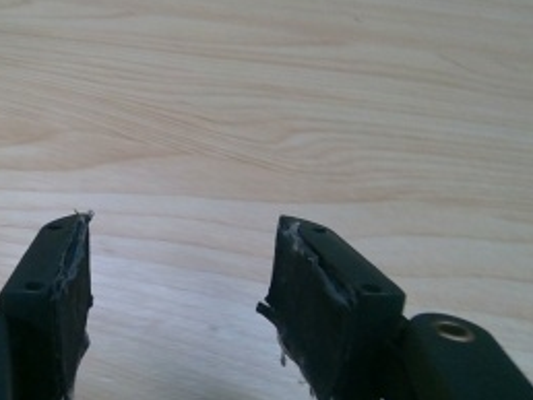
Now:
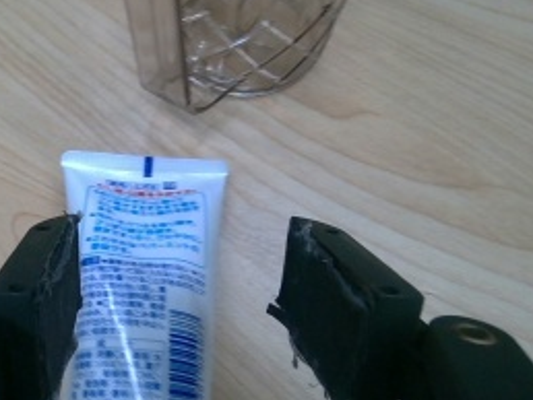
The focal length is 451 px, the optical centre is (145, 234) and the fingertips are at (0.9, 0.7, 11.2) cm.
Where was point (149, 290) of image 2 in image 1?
out of view
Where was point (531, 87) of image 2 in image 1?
[88, 58]
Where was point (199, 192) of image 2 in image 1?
out of view
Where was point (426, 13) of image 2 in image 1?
[9, 31]
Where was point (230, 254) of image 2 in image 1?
out of view
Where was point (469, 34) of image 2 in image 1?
[42, 36]
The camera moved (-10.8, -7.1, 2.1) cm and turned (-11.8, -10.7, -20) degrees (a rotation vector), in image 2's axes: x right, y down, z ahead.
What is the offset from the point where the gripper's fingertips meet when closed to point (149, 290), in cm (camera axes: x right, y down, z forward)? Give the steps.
Match in image 1: out of view, so can't triangulate
Depth by eye ≈ 13.0 cm
Right of the camera = (x − centre x) × depth ÷ focal length = (149 − 145) × 13.0 ÷ 451 = 0.1 cm
Down from the camera = (y − centre y) × depth ÷ focal length = (290 − 234) × 13.0 ÷ 451 = 1.6 cm
From the fingertips = (right, down, depth) − fingertips = (0.1, 1.6, 13.0) − (0.9, 0.7, 11.2) = (-0.8, 0.9, 1.8) cm
Between the fingers? maybe
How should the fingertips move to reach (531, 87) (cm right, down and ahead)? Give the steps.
Match in image 1: (88, 58)
Lens distortion: small
Corrected for the turn = (88, 58) rotated by (11.8, 10.7, 20) degrees = (258, -55)
Parallax in x = 258 − 531 = -273 px
Pixels from centre = 258 − 145 = 113 px
Depth = (focal length × move right − pixels from centre × move ahead) ÷ parallax = (451 × (-10.8) − 113 × 2.1) ÷ (-273) = (-4870.8 − 237.3) ÷ (-273) = -5108.1 ÷ (-273) = 18.7 cm
Right of the camera ≈ 16.2 cm
Down from the camera ≈ -6.2 cm
From the fingertips = (right, down, depth) − fingertips = (16.2, -6.2, 18.7) − (0.9, 0.7, 11.2) = (15.3, -6.9, 7.5) cm
Between the fingers? no
